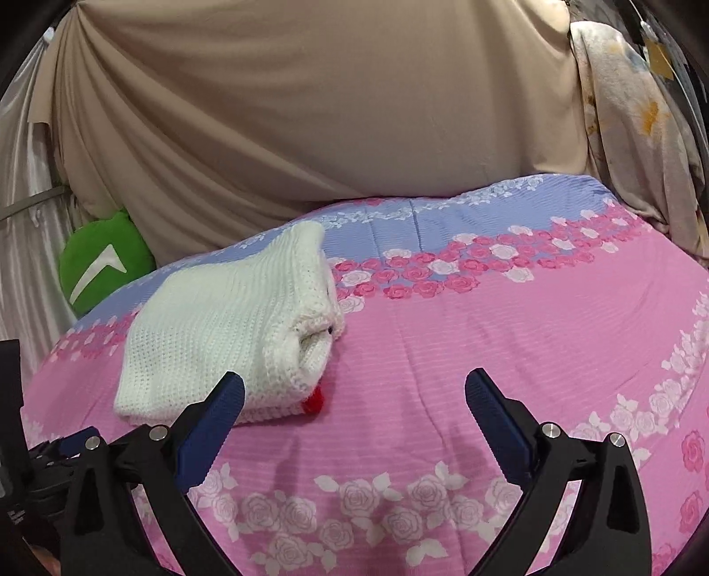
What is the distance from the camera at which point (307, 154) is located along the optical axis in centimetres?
49.9

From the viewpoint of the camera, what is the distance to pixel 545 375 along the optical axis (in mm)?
157

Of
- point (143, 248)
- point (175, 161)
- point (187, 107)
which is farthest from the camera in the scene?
point (143, 248)

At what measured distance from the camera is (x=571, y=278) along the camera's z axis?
0.744ft

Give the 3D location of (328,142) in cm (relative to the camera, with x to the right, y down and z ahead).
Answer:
(-5.2, -31.6, 48.3)

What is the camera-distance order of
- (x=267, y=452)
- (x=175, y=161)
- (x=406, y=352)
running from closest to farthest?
(x=267, y=452)
(x=406, y=352)
(x=175, y=161)

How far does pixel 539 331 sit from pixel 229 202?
0.654m

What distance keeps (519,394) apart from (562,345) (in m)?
0.063

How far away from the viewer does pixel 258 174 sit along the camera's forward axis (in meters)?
0.529

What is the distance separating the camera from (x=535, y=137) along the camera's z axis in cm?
46.7

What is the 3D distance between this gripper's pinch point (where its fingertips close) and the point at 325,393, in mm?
80

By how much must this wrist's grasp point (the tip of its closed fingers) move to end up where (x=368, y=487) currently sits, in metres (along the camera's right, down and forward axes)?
(0.007, 0.073, 0.002)

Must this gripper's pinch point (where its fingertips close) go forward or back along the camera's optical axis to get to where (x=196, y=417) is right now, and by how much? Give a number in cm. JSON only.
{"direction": "back", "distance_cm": 5.6}

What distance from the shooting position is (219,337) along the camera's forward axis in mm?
190

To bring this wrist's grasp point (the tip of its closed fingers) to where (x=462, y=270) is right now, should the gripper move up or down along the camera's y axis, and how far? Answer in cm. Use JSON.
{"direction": "up", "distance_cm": 7.0}

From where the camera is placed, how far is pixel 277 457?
157 millimetres

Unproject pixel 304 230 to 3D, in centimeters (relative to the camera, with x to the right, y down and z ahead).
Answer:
(-5.0, -7.0, 26.8)

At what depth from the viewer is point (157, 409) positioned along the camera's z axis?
0.549 ft

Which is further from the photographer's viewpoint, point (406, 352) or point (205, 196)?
point (205, 196)

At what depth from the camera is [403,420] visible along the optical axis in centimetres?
16.5

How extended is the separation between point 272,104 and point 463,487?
2.008ft

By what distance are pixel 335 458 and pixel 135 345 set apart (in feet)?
0.674

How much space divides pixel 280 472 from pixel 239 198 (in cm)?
60.2

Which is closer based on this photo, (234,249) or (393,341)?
(393,341)

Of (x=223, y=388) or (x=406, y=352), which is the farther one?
(x=406, y=352)

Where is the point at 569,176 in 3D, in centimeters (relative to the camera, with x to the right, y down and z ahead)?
(55.8, -31.9, 48.4)

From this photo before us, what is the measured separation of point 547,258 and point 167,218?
2.627 feet
